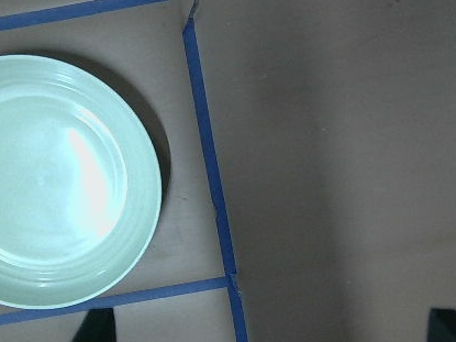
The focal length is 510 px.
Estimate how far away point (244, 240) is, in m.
0.431
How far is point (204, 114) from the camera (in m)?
0.405
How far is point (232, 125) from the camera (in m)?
0.408
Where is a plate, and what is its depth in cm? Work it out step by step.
Pixel: (29, 168)
Edges: (29, 55), (29, 307)
Apparent size = 307 − 55 = 252 px
True size ≈ 20.2 cm
Distance from the camera = focal length × true size / apparent size = 510 × 20.2 / 252 = 40.9 cm
